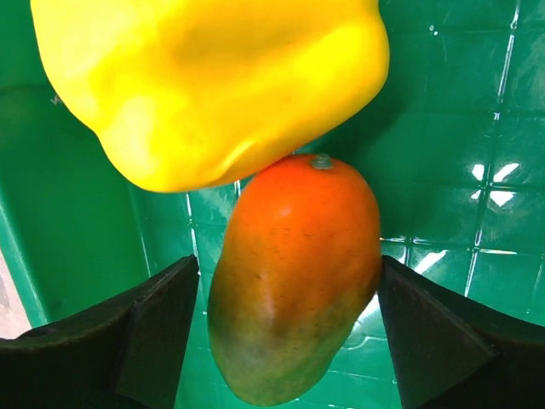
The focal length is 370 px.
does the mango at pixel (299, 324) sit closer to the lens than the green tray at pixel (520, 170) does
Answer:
yes
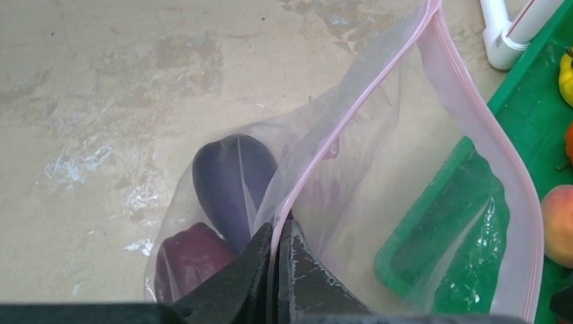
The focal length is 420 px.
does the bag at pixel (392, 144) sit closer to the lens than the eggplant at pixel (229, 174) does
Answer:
no
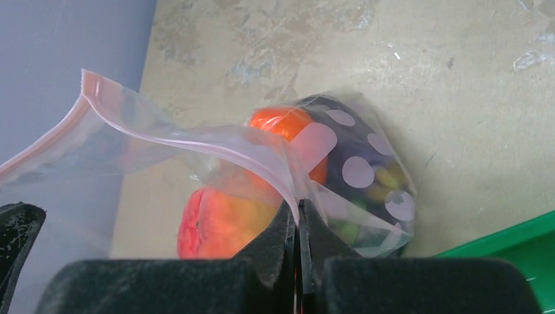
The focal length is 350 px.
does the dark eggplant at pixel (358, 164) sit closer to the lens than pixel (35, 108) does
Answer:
yes
